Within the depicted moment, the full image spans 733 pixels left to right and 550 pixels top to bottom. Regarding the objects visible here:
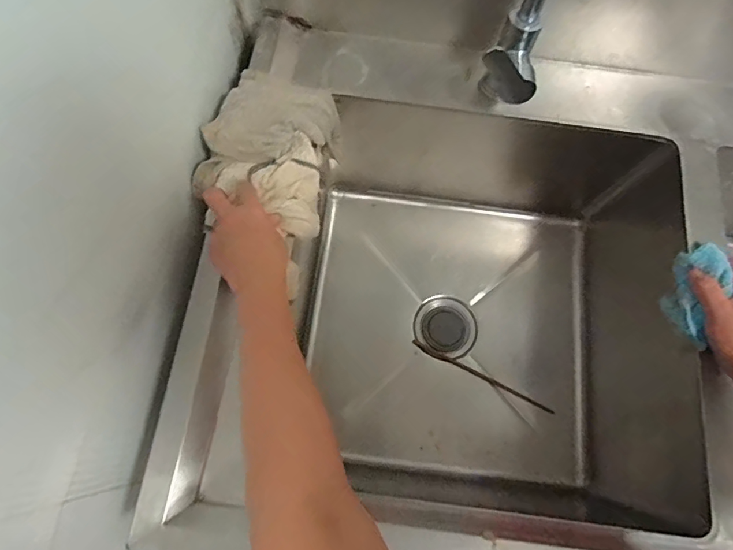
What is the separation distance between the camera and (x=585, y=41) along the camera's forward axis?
0.639 metres

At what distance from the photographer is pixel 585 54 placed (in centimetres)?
65.7

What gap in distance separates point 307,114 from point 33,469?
19.00 inches

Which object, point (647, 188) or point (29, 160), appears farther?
point (647, 188)

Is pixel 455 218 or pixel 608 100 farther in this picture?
pixel 455 218

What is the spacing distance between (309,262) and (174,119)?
0.378m

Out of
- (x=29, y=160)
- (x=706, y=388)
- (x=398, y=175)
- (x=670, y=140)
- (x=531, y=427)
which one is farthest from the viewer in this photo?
(x=398, y=175)

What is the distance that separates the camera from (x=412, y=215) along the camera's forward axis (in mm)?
883

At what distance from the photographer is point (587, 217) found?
0.873m

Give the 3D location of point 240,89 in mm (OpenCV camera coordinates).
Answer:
(-166, -244, 591)

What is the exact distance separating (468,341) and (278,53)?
22.25 inches

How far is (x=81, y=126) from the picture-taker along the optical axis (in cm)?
45.9

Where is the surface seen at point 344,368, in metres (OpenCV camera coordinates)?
(-0.039, 0.168, 0.806)

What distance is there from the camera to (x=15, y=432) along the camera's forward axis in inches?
14.48

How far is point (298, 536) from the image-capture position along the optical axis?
30.7 cm

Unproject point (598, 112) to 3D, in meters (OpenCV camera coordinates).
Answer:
(0.330, -0.231, 0.639)

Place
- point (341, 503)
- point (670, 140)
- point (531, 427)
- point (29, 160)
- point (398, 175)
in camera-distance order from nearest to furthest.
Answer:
point (341, 503)
point (29, 160)
point (670, 140)
point (531, 427)
point (398, 175)

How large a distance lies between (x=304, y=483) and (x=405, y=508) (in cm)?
19.2

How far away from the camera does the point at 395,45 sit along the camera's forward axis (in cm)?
66.7

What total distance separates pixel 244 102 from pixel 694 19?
58.8 centimetres

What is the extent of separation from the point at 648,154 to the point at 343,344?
2.062 feet

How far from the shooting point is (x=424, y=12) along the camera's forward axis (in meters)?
0.642

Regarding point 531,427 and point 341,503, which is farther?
point 531,427
